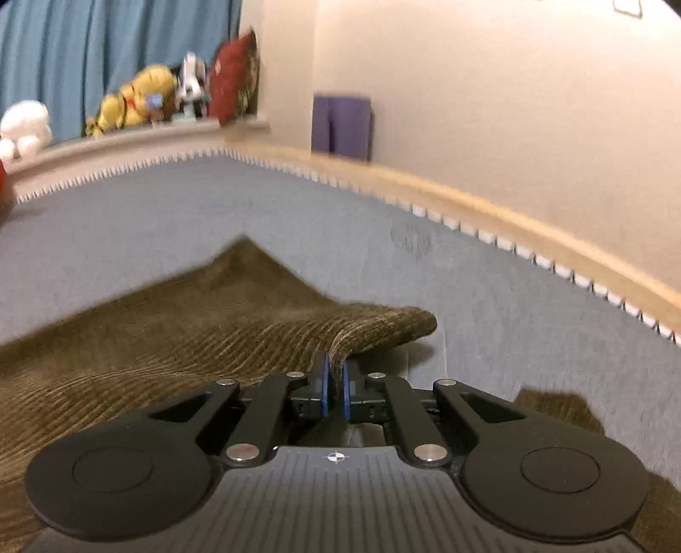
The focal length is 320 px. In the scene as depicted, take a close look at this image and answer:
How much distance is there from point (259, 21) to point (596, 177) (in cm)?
135.2

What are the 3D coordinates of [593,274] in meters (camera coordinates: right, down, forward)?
(0.380, -0.016, 0.358)

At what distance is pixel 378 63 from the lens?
0.95 metres

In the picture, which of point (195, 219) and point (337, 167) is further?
point (337, 167)

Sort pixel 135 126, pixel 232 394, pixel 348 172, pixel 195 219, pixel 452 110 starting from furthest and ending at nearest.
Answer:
pixel 135 126 > pixel 452 110 > pixel 348 172 > pixel 195 219 > pixel 232 394

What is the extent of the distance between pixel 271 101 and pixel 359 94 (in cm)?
38.1

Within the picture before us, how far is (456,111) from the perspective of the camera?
81.6 centimetres

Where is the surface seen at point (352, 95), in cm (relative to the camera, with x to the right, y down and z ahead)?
(5.9, -74.2, 108.5)

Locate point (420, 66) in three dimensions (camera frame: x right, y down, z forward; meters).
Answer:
(0.271, -0.719, 0.836)

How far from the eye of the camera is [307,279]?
0.34 metres

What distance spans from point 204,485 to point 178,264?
357mm

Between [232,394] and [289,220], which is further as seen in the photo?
[289,220]

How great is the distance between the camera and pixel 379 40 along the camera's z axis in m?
0.90

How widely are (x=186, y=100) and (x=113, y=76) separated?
0.63m

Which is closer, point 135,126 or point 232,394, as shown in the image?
point 232,394

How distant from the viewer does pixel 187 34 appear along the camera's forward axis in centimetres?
127.9

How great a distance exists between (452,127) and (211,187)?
718 mm

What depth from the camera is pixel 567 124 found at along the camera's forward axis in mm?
580

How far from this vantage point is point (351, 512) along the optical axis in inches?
1.79

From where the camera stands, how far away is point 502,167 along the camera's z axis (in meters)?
0.78

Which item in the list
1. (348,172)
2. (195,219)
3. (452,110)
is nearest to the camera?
(195,219)

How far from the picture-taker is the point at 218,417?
0.07m

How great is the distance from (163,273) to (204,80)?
124.1cm
